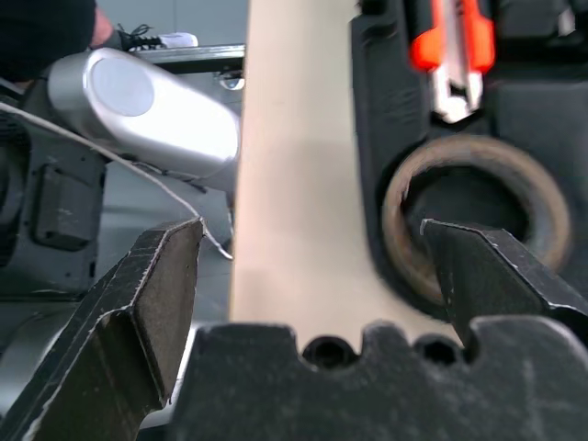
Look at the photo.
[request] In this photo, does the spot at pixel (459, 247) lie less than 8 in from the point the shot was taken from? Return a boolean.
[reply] true
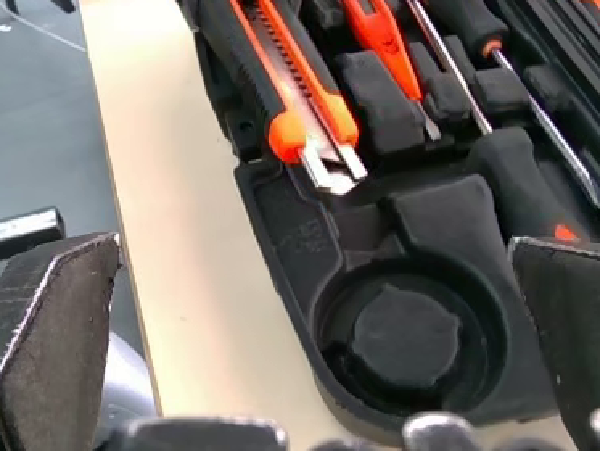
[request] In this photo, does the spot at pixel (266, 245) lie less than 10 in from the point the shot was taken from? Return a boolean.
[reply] true
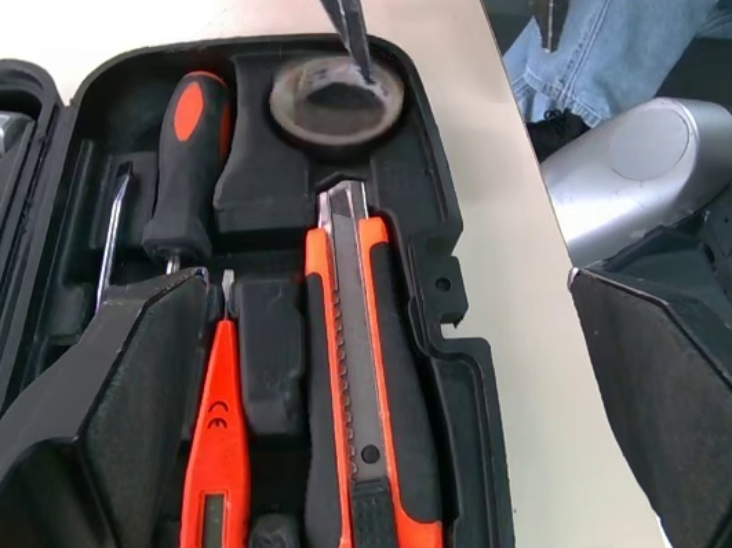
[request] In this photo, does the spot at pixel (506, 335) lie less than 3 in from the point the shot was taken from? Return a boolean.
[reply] false
